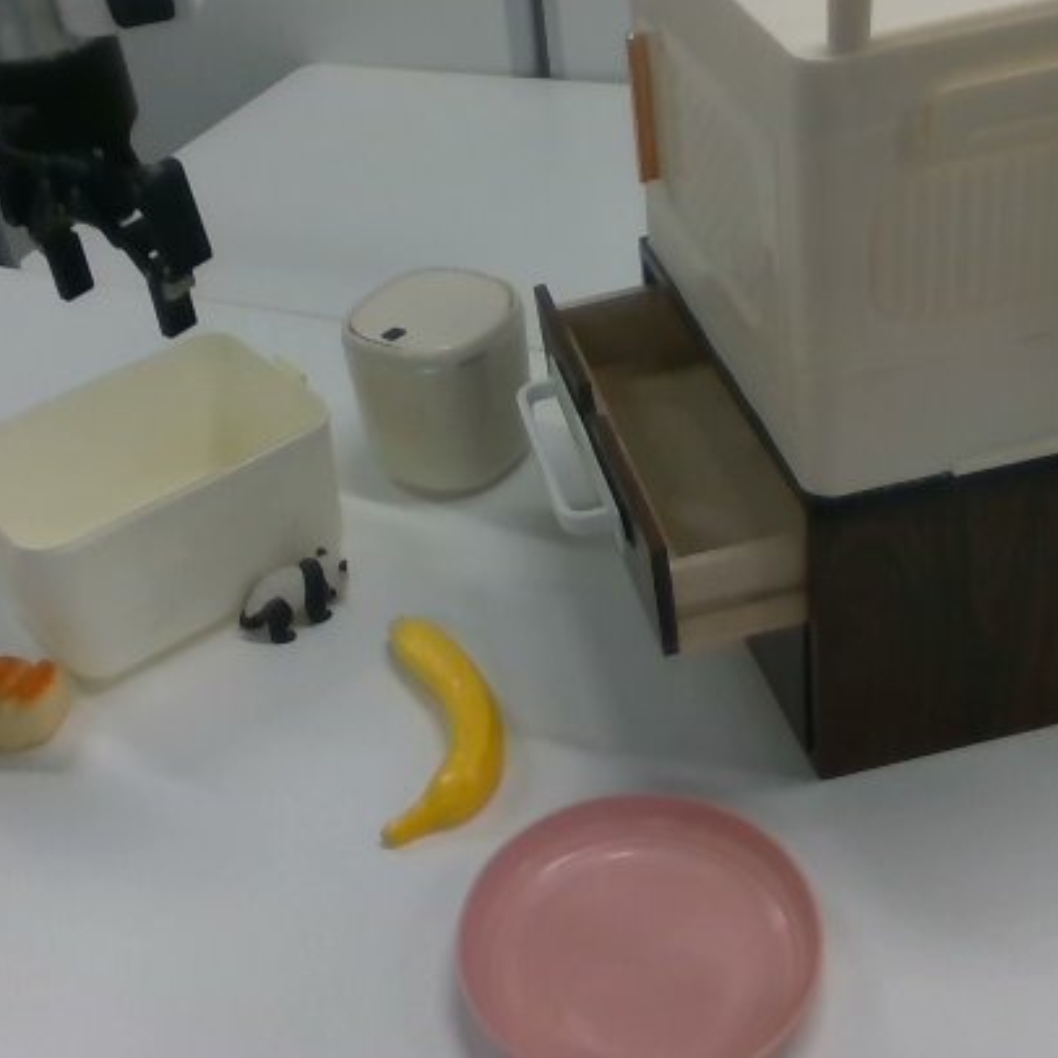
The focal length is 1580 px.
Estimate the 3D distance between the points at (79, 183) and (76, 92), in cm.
5.7
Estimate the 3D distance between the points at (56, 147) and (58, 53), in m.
0.05
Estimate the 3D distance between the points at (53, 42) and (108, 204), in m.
0.10
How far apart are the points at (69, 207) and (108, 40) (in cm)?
9.9
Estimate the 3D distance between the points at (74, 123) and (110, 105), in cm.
2.2
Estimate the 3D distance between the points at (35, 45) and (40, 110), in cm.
3.7
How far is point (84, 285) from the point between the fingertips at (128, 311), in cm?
4.4
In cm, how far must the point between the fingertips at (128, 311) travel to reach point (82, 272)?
4.6
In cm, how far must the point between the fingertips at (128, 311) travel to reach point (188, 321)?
5.5
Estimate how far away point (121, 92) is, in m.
0.83
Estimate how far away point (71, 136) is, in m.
0.81
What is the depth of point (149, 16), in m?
0.79
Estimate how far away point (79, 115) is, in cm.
81.0
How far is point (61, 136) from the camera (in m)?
0.81
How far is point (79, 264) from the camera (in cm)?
93.2
